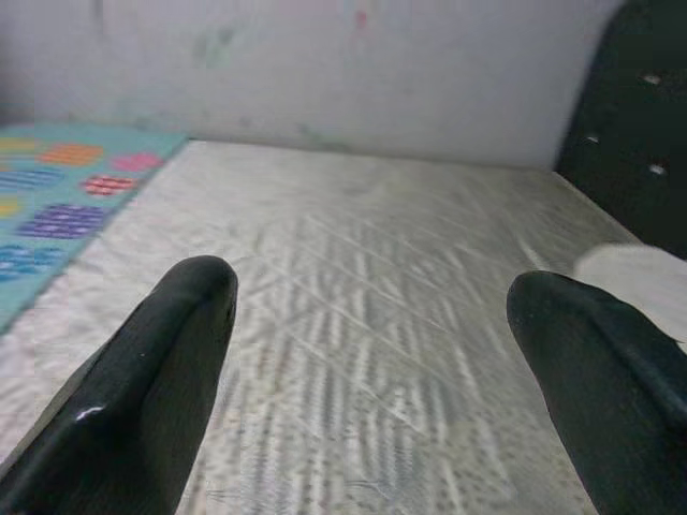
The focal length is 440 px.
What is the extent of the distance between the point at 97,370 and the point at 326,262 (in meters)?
0.766

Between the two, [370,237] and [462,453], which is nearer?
[462,453]

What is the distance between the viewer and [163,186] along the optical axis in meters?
1.030

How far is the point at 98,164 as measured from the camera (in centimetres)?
107.7

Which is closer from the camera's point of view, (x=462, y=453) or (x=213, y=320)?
(x=213, y=320)

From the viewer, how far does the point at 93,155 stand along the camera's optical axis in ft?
3.679

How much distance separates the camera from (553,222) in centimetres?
110.3

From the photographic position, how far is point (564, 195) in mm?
1254

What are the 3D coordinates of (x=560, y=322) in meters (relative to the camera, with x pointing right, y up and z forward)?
(0.040, -0.012, 0.082)

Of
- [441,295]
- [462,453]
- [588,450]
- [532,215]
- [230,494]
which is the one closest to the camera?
[588,450]

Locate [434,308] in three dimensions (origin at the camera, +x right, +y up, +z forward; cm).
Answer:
(14.4, -8.9, 74.6)

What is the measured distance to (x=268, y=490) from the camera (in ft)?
1.472

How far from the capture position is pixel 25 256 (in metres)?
0.741

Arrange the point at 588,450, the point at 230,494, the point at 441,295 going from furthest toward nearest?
the point at 441,295 → the point at 230,494 → the point at 588,450

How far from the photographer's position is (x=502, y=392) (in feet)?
1.975

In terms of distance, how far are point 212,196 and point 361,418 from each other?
67.2 centimetres

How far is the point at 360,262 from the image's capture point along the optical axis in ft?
2.763

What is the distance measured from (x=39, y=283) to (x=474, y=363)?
0.688 metres

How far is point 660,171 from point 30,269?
1.298 meters

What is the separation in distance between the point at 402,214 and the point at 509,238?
0.253 meters

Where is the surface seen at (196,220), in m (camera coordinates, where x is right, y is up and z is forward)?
(-0.317, 0.075, 0.908)

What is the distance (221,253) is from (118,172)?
1.482ft
